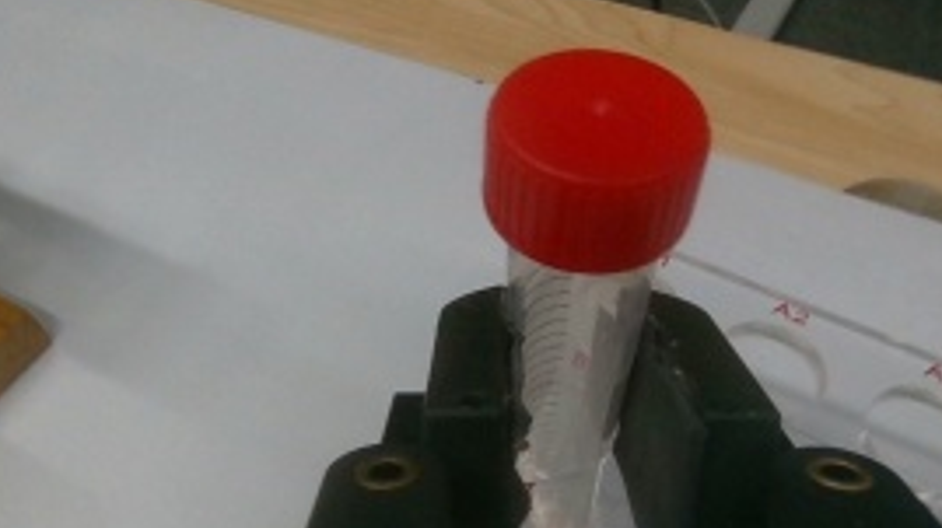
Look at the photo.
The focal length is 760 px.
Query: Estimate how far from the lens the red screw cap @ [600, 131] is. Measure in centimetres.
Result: 5.7
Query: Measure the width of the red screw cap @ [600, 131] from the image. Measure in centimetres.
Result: 1.6
